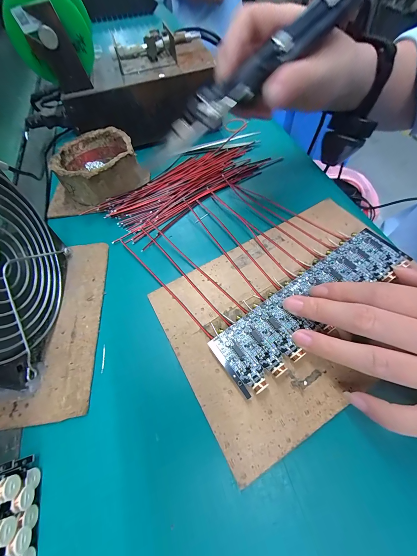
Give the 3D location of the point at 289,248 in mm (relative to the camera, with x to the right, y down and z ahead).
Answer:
(71, -26, 204)

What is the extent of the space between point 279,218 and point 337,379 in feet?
0.470

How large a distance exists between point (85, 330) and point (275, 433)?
14.6cm

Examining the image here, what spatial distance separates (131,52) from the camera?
0.270 m

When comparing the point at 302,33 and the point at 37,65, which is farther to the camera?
the point at 37,65

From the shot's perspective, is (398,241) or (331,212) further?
(398,241)

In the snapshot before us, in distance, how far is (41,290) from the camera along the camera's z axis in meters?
0.170

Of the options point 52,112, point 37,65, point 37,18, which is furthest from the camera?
point 52,112

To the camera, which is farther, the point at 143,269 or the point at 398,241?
the point at 398,241

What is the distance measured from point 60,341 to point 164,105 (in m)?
0.273

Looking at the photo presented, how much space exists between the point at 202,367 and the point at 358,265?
0.463ft

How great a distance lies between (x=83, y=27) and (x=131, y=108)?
0.070 metres

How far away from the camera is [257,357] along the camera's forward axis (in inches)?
5.96

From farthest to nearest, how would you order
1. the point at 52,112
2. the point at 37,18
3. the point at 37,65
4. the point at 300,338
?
the point at 52,112
the point at 37,65
the point at 37,18
the point at 300,338

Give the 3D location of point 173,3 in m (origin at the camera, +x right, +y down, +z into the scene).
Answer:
(-0.134, -1.047, 0.893)

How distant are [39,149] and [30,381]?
30.8 cm

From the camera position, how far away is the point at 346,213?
0.217 meters

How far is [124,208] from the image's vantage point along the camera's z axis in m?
0.238

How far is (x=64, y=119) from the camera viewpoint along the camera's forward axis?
26.6 centimetres

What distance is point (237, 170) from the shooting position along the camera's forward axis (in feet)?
0.864

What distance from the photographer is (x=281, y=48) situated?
0.155m

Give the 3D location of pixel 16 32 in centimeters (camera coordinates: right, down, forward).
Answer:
(-16.8, -21.6, 20.5)

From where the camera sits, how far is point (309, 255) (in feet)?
0.646
